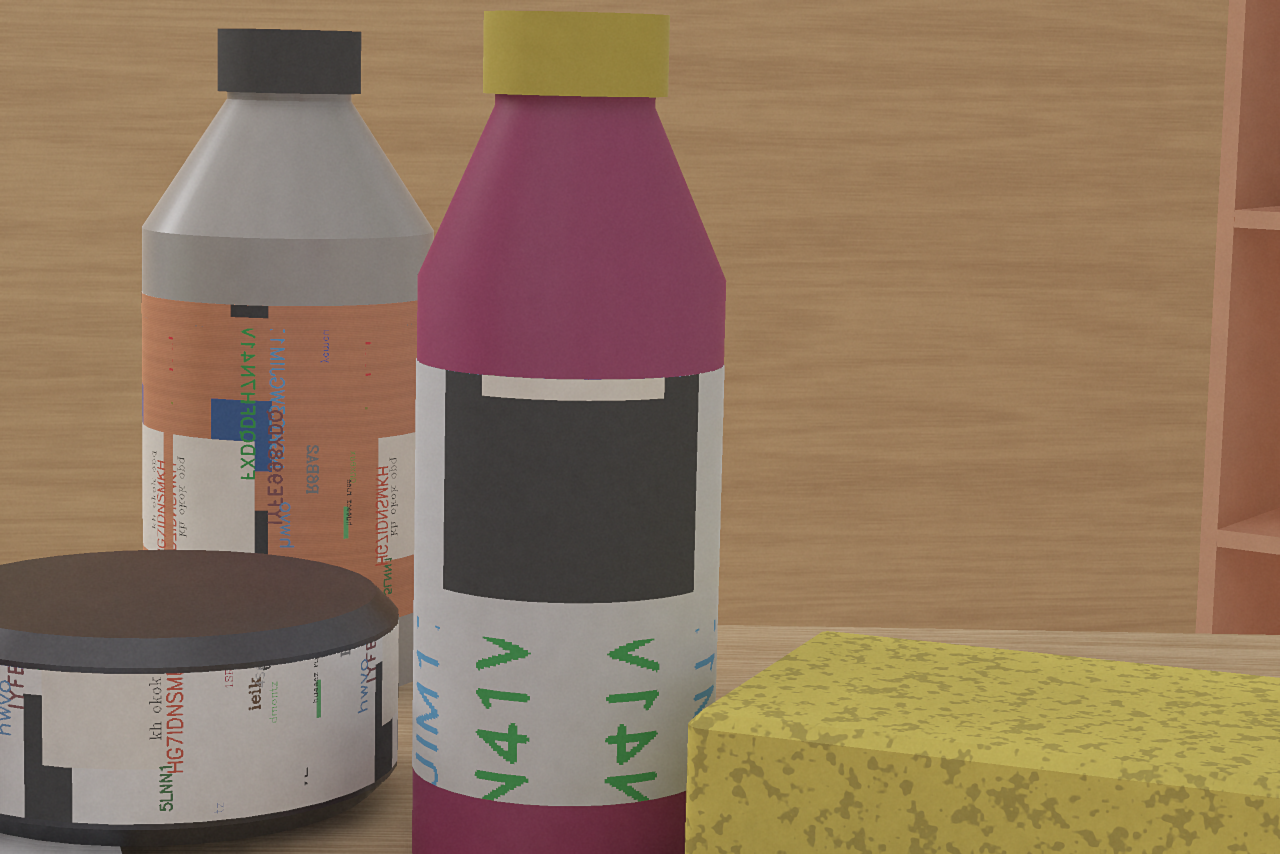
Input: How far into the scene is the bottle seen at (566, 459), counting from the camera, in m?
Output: 0.402 m
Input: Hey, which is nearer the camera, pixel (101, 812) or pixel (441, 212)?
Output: pixel (101, 812)
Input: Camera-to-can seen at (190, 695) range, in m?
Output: 0.420 m
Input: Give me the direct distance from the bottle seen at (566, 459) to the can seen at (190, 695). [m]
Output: 0.075 m
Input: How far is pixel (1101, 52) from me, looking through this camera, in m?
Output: 2.882 m
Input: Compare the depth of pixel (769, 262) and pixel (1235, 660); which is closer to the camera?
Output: pixel (1235, 660)
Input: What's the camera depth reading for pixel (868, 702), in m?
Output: 0.392 m
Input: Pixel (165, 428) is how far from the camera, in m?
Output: 0.535 m
